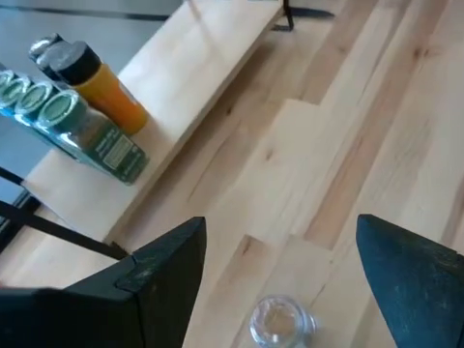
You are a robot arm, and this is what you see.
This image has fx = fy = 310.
Prompt: Is the black lid seen at (76, 64) too wide to be grasped by fingers that can open only to 7cm? Answer yes or no.
Response: no

Prompt: Toward the black lid seen at (76, 64) in the image: is the green-lidded spice jar seen at (74, 122) moved up or down?
Response: up

